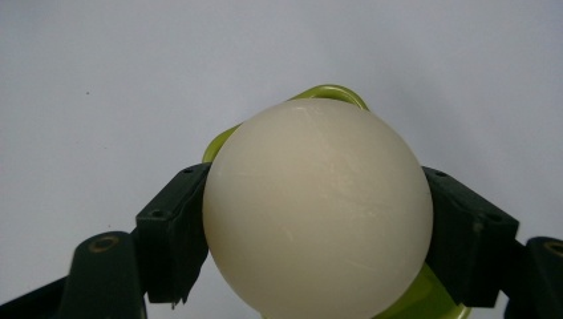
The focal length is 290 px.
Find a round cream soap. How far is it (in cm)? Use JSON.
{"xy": [318, 200], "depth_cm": 7.1}
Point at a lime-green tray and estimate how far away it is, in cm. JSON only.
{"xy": [425, 302], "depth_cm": 14.1}
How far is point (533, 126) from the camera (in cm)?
17.6
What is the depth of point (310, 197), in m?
0.071
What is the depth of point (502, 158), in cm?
17.3
